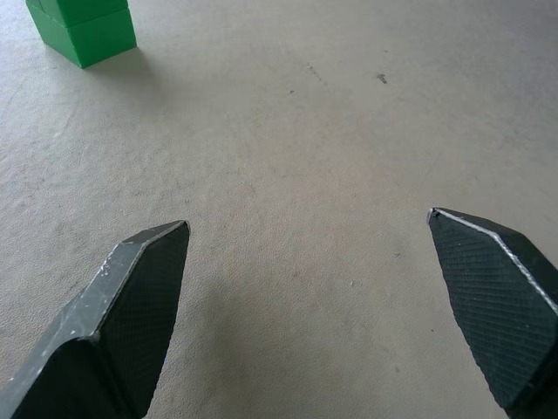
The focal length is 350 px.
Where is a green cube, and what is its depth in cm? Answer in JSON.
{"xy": [85, 43], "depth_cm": 16.0}
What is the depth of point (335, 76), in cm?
17.7
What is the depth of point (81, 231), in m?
0.113
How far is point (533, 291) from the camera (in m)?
0.062
